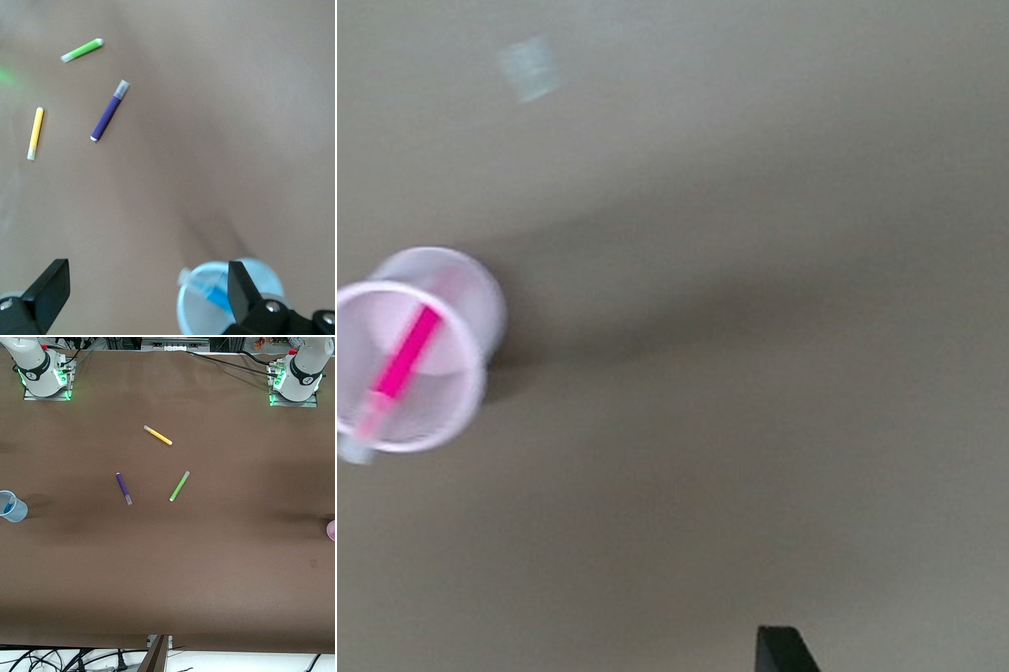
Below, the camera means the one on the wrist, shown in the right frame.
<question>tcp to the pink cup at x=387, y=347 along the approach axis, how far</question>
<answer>32.2 cm</answer>
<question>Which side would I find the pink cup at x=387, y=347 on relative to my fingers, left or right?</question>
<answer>left</answer>
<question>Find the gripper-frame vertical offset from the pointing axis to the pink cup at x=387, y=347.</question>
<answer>3.0 cm up</answer>
